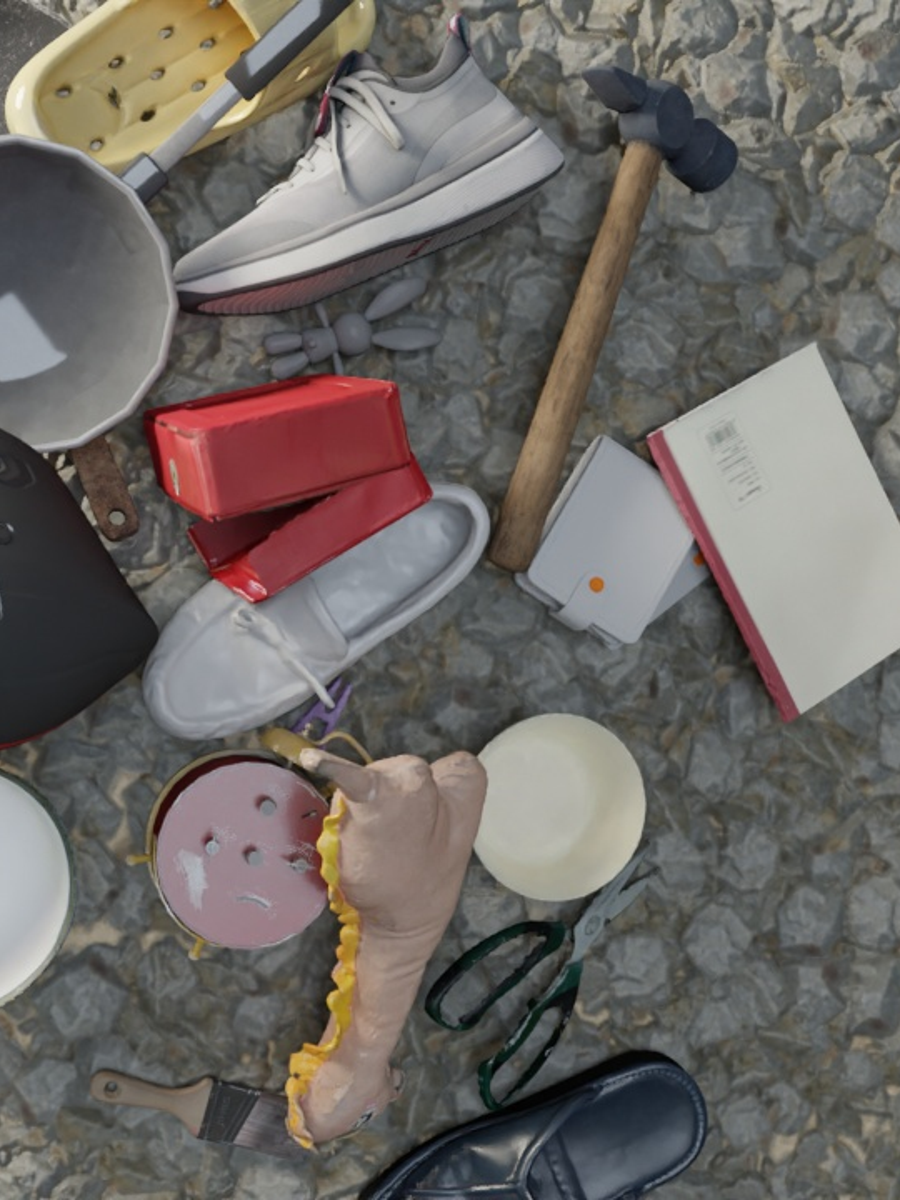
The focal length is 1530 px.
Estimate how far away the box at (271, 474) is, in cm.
88.9
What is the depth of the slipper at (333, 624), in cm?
94.7
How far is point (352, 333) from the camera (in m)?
0.95
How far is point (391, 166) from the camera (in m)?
0.89
